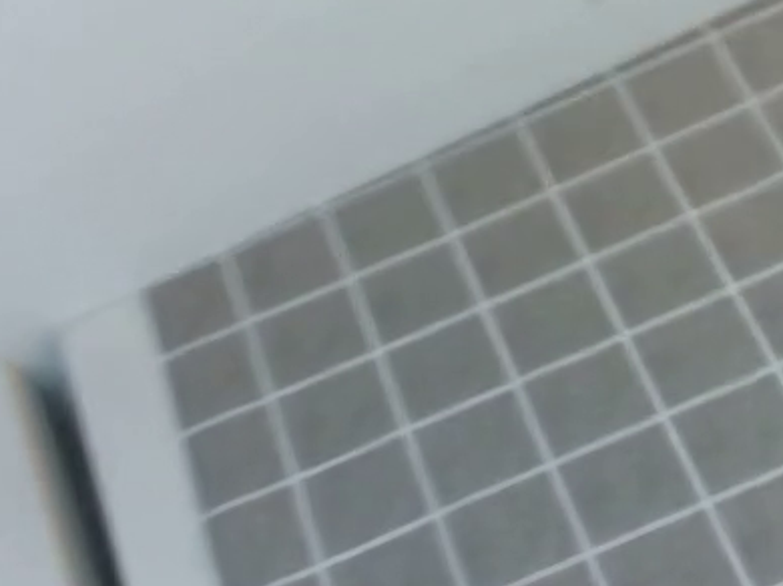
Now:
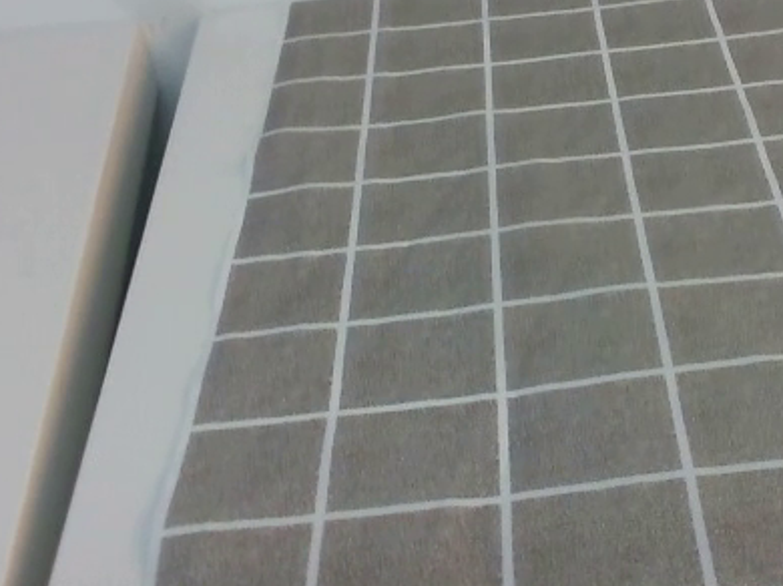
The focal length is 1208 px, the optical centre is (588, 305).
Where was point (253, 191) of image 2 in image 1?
out of view
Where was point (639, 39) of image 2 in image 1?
[507, 278]
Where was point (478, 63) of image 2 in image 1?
[363, 351]
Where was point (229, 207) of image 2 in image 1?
out of view
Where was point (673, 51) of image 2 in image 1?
[545, 292]
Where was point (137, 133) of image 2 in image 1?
[57, 508]
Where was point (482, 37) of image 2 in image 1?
[354, 306]
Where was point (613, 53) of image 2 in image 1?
[488, 306]
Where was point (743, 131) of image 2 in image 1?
[641, 404]
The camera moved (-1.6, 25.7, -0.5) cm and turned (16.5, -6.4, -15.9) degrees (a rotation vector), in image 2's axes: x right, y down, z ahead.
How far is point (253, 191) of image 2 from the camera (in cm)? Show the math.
Same point in image 1: out of view, so can't triangulate
Depth by eye: about 45.9 cm
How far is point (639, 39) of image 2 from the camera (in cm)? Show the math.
Same point in image 1: (507, 278)
Lens distortion: small
Without the rotation = (507, 278) rotated by (-16.5, 6.4, 15.9) degrees = (602, 626)
Parallax in y = 626 - 39 = 587 px
Pixels from centre = 626 - 305 = 321 px
Depth = (focal length * move down - pixels from centre * move ahead) / parallax = (1208 * 25.7 - 321 * (-0.5)) / 587 = (31045.6 - (-160.5)) / 587 = 31206.1 / 587 = 53.2 cm
